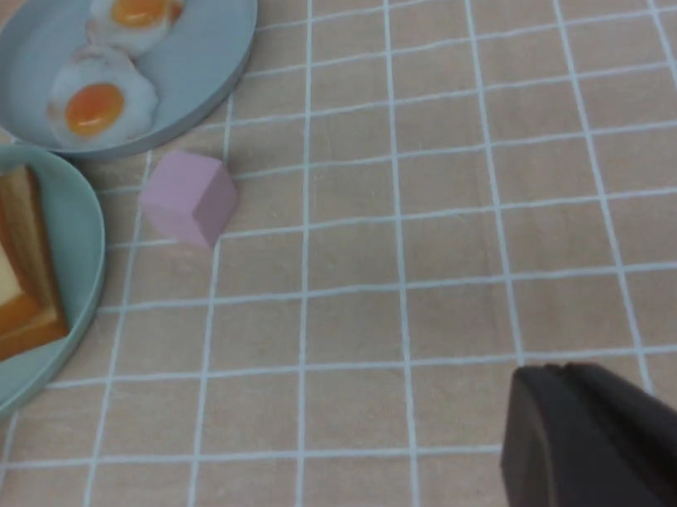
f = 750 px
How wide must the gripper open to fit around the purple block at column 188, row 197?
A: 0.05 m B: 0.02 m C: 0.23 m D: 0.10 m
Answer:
A: 0.05 m
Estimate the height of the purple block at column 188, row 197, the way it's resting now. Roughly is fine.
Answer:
0.03 m.
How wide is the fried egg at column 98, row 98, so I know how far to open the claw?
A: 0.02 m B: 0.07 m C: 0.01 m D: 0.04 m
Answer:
B: 0.07 m
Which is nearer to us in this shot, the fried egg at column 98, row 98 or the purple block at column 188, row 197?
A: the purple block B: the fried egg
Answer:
A: the purple block
